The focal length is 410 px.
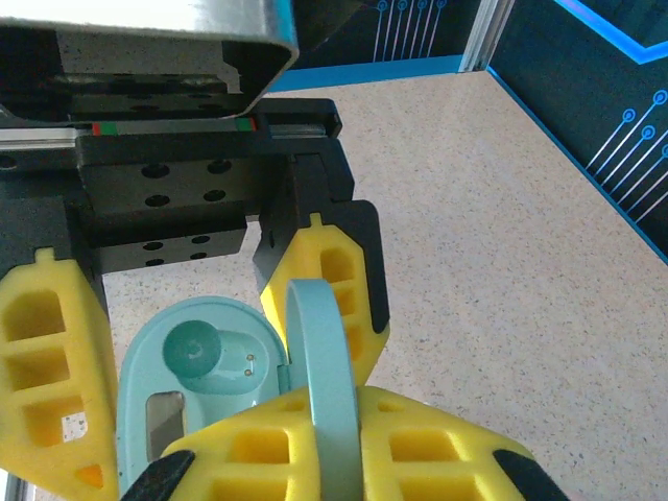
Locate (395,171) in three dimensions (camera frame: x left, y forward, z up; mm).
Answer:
(-83, 569, 115)

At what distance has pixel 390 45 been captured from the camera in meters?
0.739

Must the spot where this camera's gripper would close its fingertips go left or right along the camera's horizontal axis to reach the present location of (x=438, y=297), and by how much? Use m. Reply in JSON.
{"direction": "right", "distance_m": 0.113}

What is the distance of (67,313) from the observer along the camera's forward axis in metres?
0.088

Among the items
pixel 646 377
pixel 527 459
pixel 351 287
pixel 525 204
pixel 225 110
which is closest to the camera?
pixel 527 459

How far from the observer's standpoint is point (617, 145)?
571mm

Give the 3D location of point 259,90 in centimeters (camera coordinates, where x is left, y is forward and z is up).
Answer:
(1.3, 7.2, 2.9)

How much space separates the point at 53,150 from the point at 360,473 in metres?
0.097

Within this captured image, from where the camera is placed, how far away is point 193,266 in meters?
0.449

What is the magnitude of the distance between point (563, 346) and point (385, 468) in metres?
0.444

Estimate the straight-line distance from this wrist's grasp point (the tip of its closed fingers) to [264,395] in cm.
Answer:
2.0

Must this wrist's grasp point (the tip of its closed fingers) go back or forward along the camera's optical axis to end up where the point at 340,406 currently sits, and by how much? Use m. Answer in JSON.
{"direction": "back", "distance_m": 0.022}

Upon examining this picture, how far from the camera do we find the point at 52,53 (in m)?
0.052

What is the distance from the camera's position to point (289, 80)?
68.7 cm

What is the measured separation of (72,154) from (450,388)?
376 mm

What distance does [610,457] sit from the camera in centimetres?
36.7

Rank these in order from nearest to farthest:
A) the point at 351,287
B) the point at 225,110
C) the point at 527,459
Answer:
the point at 527,459, the point at 225,110, the point at 351,287

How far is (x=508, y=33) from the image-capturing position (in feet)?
2.389

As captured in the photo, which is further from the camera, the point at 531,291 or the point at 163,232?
the point at 531,291

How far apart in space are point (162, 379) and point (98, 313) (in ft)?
0.077

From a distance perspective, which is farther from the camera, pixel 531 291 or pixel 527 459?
pixel 531 291

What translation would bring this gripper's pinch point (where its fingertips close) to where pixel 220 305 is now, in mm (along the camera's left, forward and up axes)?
(31, 11, 22)

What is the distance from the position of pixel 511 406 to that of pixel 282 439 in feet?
1.249

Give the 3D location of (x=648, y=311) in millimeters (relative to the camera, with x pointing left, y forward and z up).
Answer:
(-361, 466, -66)

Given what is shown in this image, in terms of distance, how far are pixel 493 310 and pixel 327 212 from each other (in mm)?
385

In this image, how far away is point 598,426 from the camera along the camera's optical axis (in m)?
0.383

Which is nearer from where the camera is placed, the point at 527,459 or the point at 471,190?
the point at 527,459
